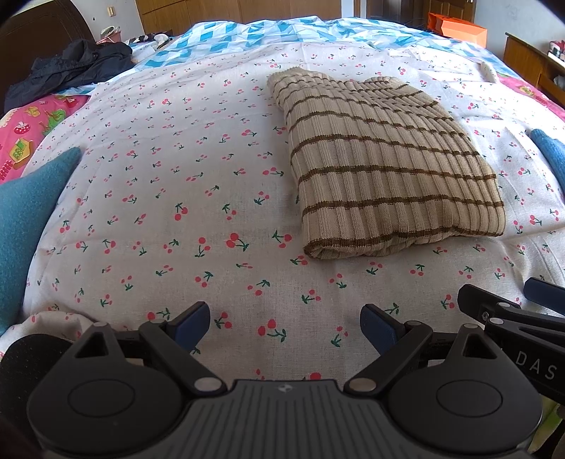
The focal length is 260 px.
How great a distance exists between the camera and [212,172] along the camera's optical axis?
24.4 centimetres

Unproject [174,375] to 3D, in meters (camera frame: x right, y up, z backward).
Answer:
(-0.030, -0.036, -0.062)

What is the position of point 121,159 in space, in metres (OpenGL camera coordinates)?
(-0.209, 0.110, -0.279)

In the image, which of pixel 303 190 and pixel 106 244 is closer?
pixel 303 190

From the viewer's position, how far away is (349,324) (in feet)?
0.506

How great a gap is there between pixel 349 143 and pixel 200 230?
0.137m

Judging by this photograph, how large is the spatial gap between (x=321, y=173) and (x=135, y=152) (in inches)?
10.07

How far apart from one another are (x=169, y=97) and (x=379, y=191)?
15.41 inches

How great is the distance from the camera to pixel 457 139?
7.51 inches

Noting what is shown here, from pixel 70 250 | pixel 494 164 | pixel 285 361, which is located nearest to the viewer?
pixel 285 361

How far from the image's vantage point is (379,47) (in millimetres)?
505

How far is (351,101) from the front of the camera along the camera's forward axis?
0.204m

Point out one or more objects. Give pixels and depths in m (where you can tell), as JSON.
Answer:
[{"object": "striped sweater", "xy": [381, 162], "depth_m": 0.178}, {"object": "cherry-print sheet", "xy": [159, 198], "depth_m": 0.234}, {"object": "teal knit", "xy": [25, 212]}]

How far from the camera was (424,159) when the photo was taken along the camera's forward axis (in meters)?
0.183

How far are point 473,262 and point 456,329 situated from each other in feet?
0.200

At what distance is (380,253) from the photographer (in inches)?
7.23

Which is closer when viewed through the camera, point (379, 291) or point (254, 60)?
point (379, 291)

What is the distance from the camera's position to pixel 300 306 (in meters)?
0.161
